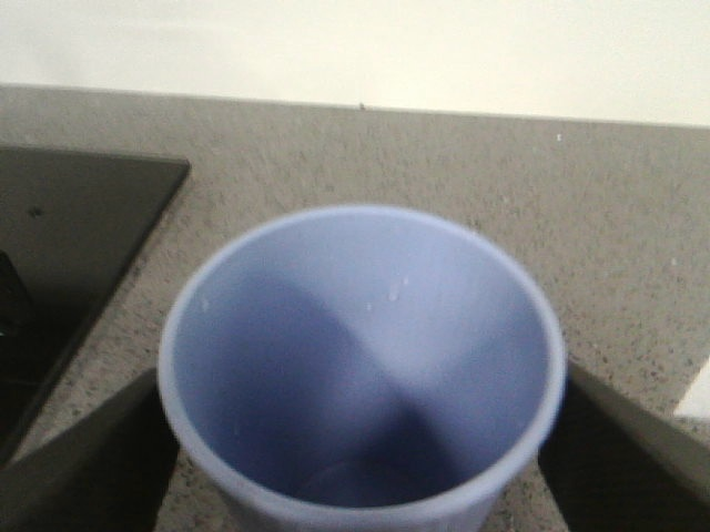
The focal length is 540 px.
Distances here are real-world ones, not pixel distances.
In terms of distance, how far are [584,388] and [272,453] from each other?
83 millimetres

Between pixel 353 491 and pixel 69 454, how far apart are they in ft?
0.345

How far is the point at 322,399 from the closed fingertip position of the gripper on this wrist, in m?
0.036

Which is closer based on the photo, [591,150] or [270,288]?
[270,288]

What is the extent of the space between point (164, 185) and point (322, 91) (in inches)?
6.26

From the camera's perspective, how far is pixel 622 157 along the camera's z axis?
14.81 inches

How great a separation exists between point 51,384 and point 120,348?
0.097ft

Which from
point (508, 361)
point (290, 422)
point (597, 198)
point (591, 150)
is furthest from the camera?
point (591, 150)

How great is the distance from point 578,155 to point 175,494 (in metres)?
0.322

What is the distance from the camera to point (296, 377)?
140mm

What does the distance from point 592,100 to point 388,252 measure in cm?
35.4

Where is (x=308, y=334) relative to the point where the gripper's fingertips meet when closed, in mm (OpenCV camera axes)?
(-13, -12, 18)

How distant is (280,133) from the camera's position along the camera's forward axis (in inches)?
15.52

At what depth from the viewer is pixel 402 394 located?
15.1 centimetres

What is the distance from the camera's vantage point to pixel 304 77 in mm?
425

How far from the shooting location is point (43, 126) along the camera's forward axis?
39.5cm

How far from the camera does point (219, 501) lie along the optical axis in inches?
7.64

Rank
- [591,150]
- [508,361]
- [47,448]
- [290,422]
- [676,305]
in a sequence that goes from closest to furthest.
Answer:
[47,448] → [508,361] → [290,422] → [676,305] → [591,150]

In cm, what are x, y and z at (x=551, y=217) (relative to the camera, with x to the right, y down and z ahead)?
(11.5, -2.2, 32.6)

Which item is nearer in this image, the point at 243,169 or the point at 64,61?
the point at 243,169

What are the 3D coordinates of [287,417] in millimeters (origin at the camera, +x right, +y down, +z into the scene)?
(-19, 43, 145)

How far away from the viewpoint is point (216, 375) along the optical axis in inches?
4.47

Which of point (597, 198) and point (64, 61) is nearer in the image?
point (597, 198)

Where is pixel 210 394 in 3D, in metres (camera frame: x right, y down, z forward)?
(-0.030, 0.028, 0.110)

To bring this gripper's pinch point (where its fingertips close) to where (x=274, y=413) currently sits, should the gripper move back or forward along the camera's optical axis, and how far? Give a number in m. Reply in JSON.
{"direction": "forward", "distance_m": 0.022}

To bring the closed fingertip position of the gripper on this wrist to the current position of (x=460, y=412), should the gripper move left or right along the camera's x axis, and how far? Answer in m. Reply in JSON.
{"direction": "right", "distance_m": 0.025}

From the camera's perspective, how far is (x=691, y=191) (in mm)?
349
